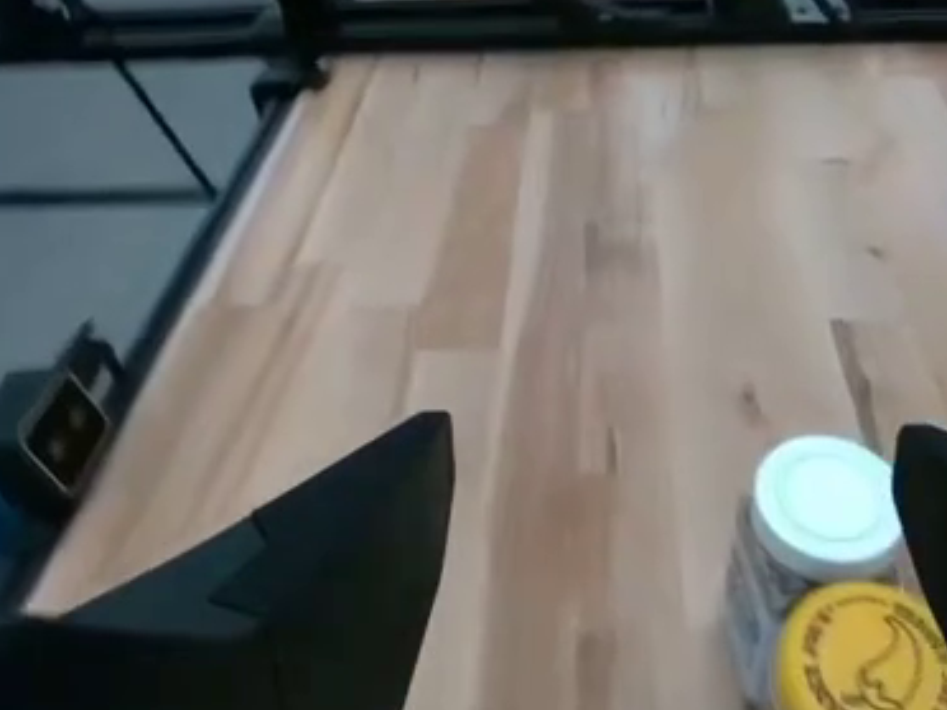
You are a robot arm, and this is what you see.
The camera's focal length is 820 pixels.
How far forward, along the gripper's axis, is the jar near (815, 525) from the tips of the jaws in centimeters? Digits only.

10.4

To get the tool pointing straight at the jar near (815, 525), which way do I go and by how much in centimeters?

5.1 to the right / 8.4 down

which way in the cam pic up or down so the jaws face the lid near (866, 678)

down

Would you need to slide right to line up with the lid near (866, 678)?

yes

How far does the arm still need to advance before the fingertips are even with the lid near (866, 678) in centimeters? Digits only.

6.2

